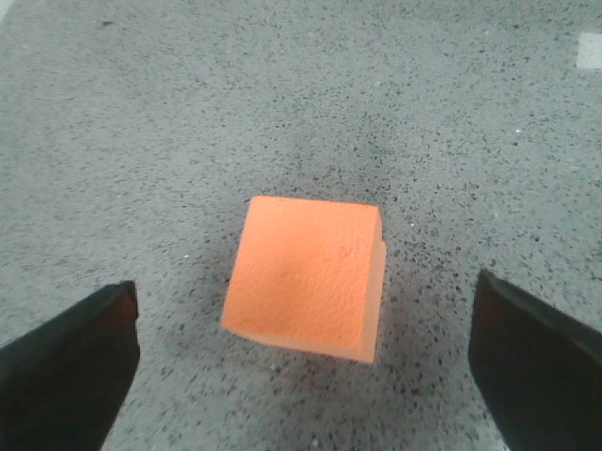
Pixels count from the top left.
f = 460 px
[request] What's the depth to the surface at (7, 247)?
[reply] roughly 30.8 cm
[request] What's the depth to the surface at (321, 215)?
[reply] roughly 20.0 cm
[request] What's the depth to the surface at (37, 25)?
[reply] roughly 39.1 cm
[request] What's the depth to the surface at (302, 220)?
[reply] roughly 20.1 cm
